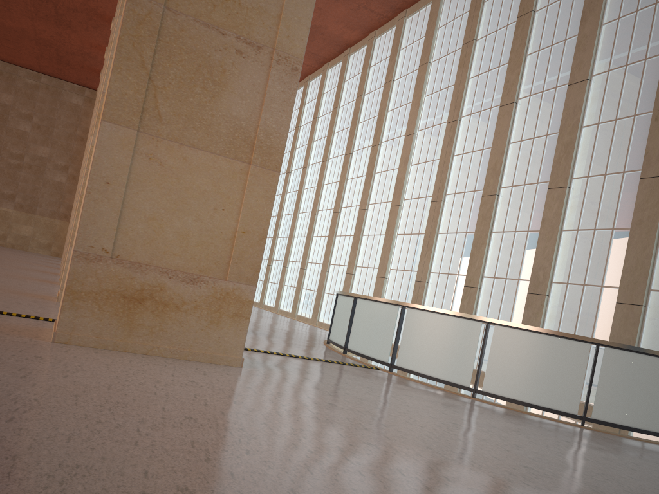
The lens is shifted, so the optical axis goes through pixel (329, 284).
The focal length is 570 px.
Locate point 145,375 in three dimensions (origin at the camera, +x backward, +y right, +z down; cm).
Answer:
(-769, -248, 123)

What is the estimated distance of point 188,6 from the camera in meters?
9.32

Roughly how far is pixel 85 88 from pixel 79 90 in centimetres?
65

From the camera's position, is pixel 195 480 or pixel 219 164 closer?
pixel 195 480

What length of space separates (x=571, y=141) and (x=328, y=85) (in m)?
23.7

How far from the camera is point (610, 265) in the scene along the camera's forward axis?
1623cm

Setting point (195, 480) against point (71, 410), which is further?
point (71, 410)

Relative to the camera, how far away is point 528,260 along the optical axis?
62.7ft

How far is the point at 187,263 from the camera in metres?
9.58

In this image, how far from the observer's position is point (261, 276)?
143ft

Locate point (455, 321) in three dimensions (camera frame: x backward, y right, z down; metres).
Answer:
(-12.81, 2.84, 0.83)

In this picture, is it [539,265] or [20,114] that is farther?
[20,114]

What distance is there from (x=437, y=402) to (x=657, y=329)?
24.9 ft

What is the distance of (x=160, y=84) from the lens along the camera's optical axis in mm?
9215

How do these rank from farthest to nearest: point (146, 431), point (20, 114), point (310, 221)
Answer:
point (20, 114) → point (310, 221) → point (146, 431)

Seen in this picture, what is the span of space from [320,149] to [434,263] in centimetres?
1691

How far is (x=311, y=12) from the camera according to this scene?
33.4 feet

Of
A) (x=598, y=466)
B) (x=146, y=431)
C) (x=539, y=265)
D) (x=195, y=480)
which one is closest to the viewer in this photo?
(x=195, y=480)

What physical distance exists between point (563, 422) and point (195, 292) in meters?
7.54

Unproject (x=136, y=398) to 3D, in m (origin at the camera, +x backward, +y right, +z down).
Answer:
(-6.33, -2.14, 1.27)

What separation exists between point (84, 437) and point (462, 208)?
20.1 meters

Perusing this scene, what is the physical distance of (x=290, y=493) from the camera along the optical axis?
436 centimetres

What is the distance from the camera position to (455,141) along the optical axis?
78.9ft
